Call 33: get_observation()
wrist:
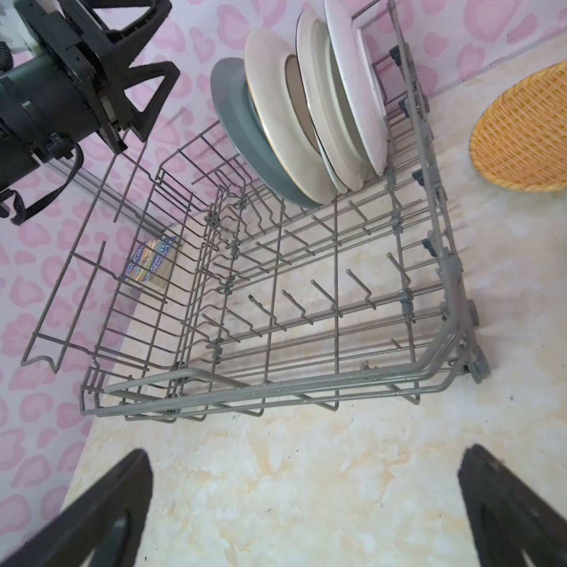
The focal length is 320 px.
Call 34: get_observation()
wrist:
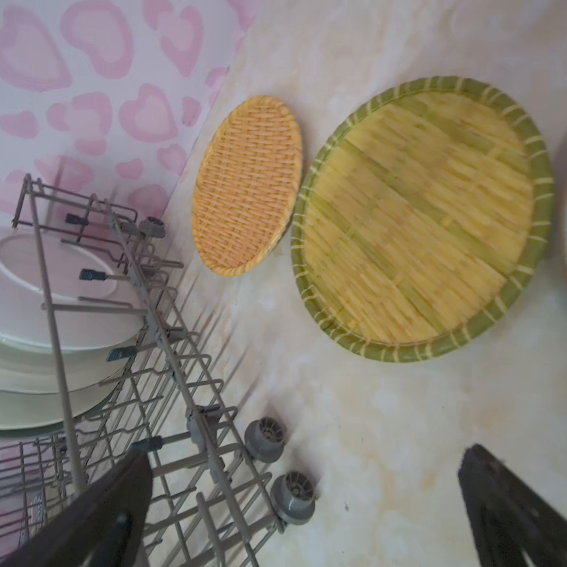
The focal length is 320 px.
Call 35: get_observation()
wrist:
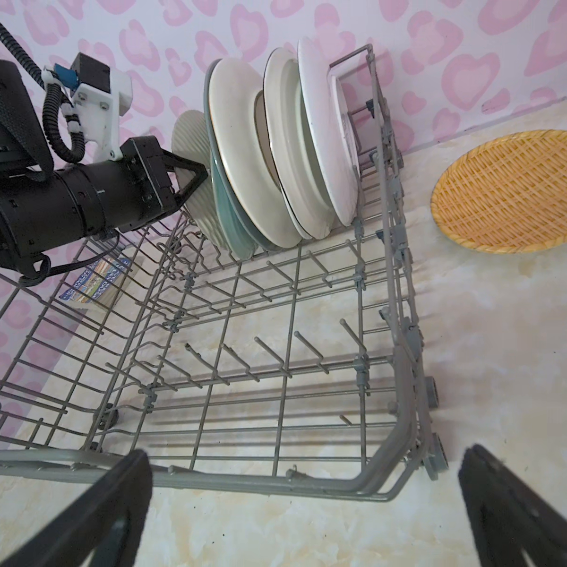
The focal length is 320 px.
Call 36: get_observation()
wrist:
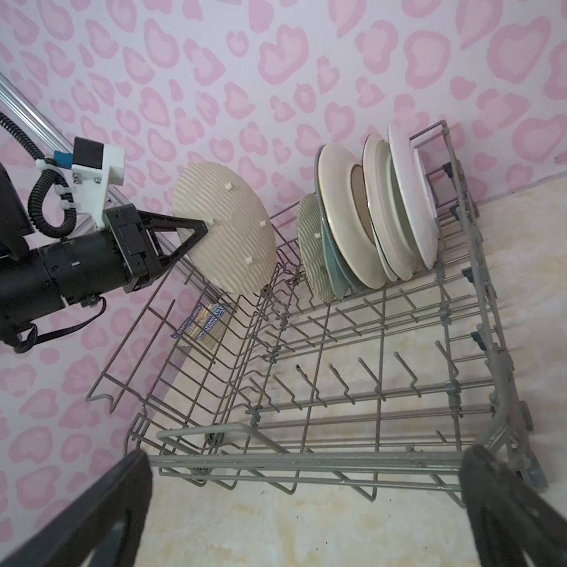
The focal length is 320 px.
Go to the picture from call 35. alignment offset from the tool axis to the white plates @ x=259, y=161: Left: 4 centimeters, up: 5 centimeters.
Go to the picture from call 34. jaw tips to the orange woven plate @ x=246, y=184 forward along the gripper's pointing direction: 30 centimeters.
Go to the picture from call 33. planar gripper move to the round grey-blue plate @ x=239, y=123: Left: 7 centimeters, up: 8 centimeters.
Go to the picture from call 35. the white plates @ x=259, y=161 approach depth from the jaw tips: 30 centimeters.
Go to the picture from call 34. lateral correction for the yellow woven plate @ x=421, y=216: Right.
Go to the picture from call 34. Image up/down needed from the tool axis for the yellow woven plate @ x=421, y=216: Up.
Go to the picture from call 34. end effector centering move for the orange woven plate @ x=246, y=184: Left: 6 centimeters, up: 2 centimeters.
